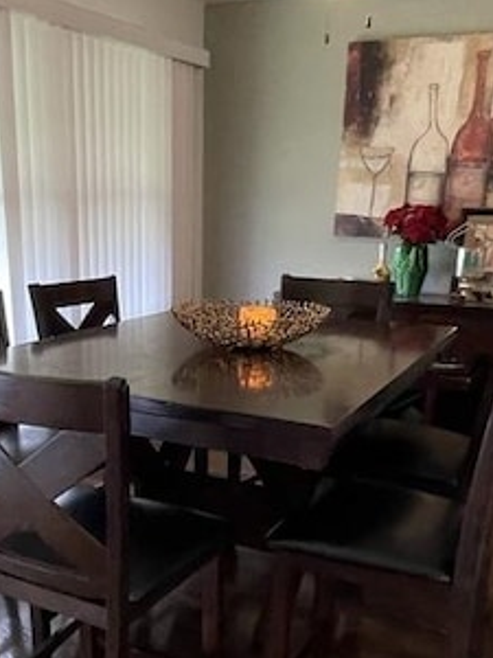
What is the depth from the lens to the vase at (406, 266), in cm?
372.1
